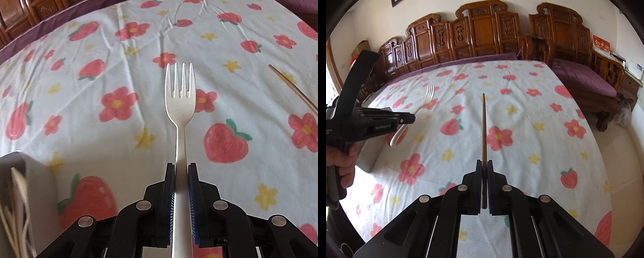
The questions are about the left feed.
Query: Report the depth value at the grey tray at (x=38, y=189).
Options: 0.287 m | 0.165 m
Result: 0.165 m
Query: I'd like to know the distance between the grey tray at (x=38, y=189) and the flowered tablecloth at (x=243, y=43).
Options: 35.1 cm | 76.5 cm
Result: 35.1 cm
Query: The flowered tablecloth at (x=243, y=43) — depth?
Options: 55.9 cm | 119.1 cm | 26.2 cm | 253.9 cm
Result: 26.2 cm
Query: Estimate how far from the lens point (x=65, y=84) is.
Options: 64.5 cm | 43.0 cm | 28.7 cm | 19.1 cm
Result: 28.7 cm
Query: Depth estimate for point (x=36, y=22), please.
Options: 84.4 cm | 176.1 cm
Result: 84.4 cm
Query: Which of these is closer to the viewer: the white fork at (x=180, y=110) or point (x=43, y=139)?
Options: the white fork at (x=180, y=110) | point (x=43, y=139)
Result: the white fork at (x=180, y=110)
